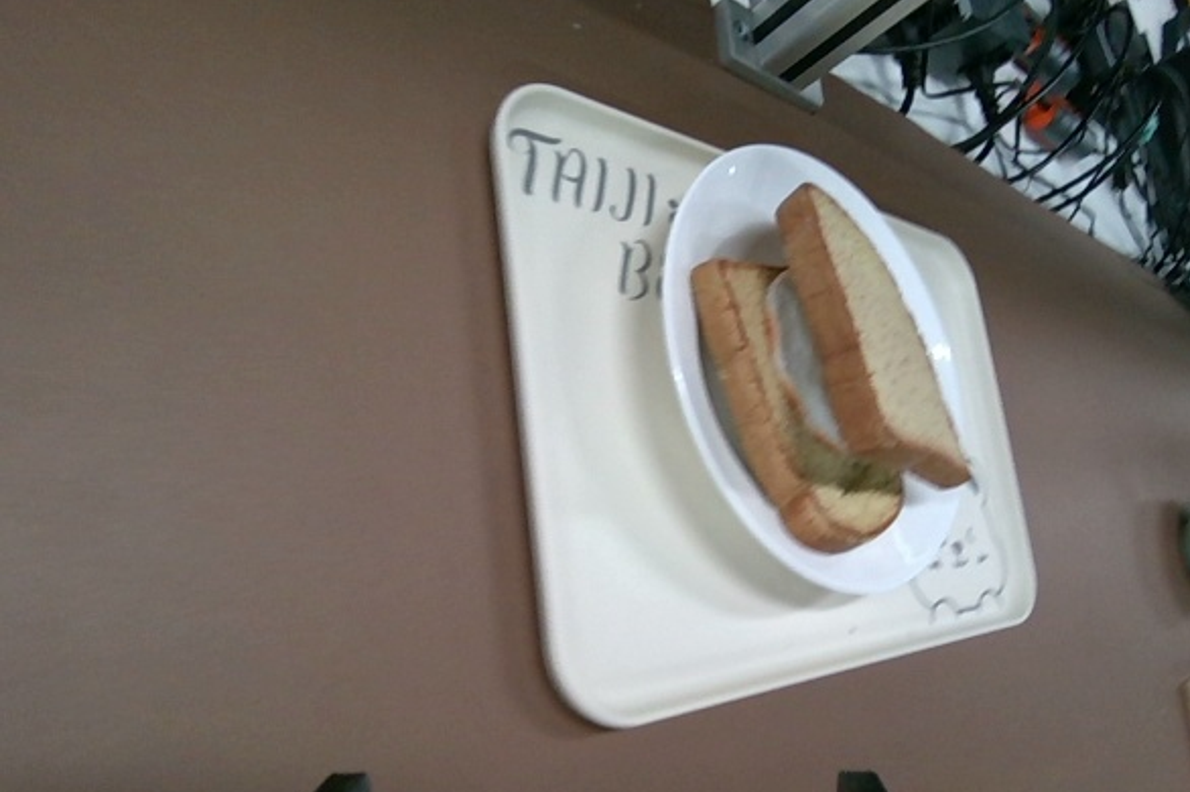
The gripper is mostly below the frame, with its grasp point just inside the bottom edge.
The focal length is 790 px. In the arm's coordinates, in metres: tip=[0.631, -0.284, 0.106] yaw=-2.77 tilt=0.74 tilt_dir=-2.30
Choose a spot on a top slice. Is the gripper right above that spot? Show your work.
Top slice: pixel (880, 332)
Spot straight below the gripper: (404, 749)
Error right in the image ≈ 0.170 m
Error up in the image ≈ 0.163 m
Image right, in the arm's axes = (cos(yaw), sin(yaw)) = (cos(-2.77), sin(-2.77)) = (-0.932, -0.363)
Image up, in the arm's axes = (-sin(yaw), cos(yaw)) = (0.363, -0.932)
Move = error right * image right + error up * image up = 0.170 * (-0.932, -0.363) + 0.163 * (0.363, -0.932) = (-0.099, -0.214) m
New position = tip + move = (0.631, -0.284) + (-0.099, -0.214) = (0.532, -0.498) m
Distance to move = sqrt((-0.099)^2 + (-0.214)^2) = 0.236 m
Lined up (within 0.02 m)? 0.236 >= 0.02, so no
